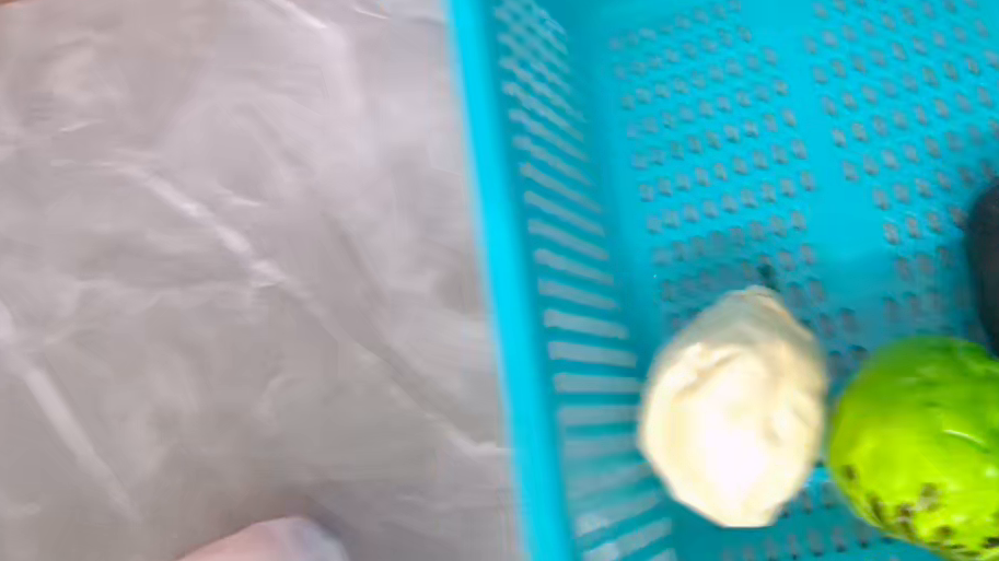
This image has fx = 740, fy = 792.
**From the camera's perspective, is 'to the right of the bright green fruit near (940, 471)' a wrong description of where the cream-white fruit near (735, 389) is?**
Yes.

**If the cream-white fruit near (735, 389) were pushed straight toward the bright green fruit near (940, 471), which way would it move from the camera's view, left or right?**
Right.

